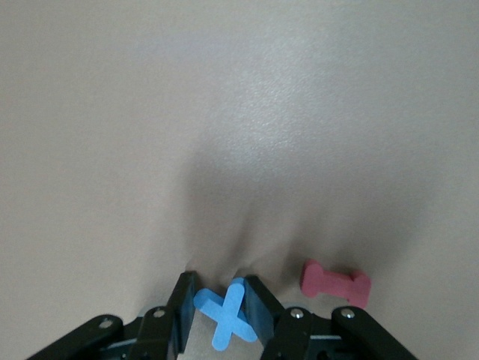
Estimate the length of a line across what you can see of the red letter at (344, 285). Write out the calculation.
Actual span ~ 3.4 cm
Edge pixels: (300, 276), (369, 291)
Apparent span = sqrt((369 - 300)**2 + (291 - 276)**2) = 71 px
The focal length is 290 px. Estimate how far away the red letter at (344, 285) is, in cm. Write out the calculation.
Distance = focal length * actual span / apparent span = 290 * 3.4 / 71 = 13.9 cm
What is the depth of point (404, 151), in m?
0.141
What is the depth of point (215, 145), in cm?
15.0
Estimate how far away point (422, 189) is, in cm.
14.1
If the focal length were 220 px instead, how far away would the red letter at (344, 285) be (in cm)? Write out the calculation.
Distance = focal length * actual span / apparent span = 220 * 3.4 / 71 = 10.5 cm
